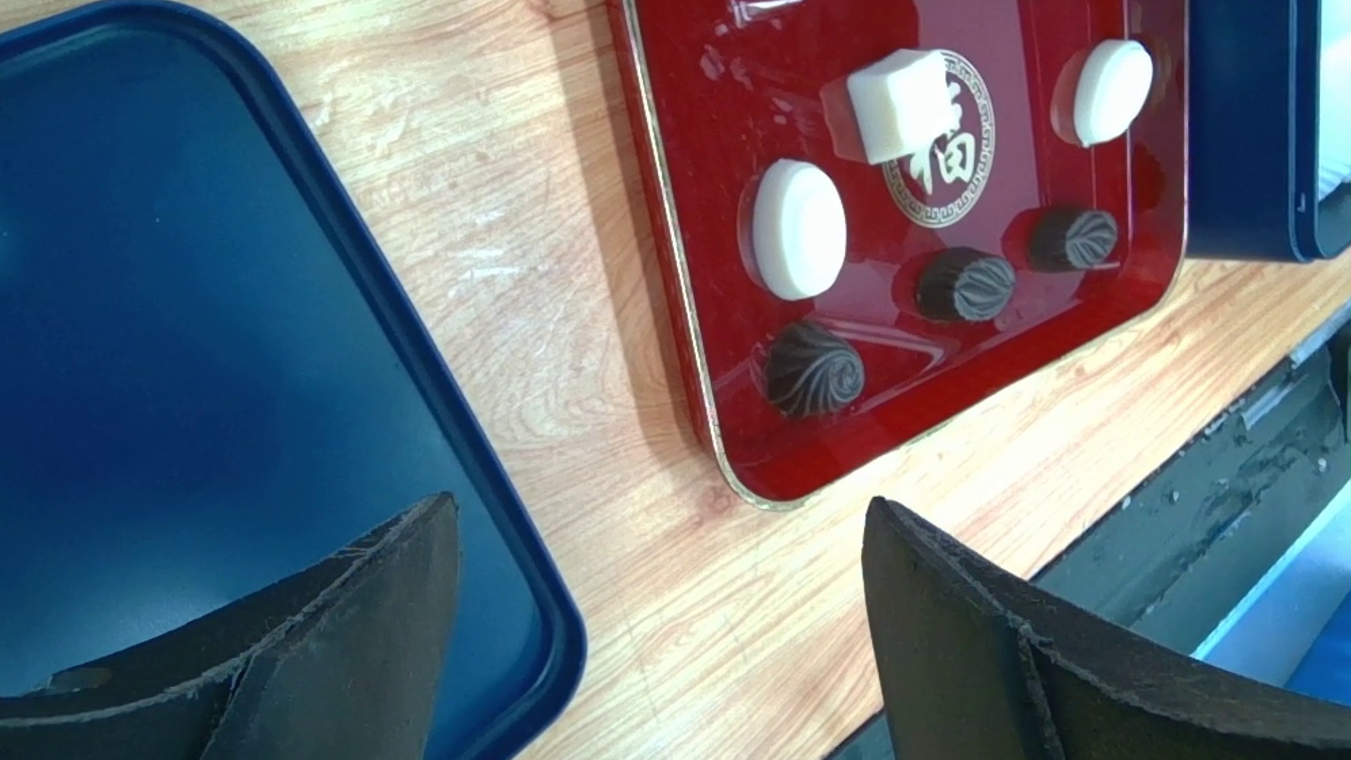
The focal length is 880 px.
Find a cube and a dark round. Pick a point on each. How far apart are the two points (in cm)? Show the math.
Cube: at (898, 105), depth ≈ 25.4 cm
Dark round: at (814, 369), depth ≈ 25.4 cm
Offset across the image ≈ 8.0 cm
Depth offset = 25.4 - 25.4 = 0.0 cm
Total distance = √(offset across the image² + depth offset²) = √(8.0² + 0.0²) = 8.0 cm
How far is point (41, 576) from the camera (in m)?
0.17
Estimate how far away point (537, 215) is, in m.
0.22
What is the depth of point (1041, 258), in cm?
32.0
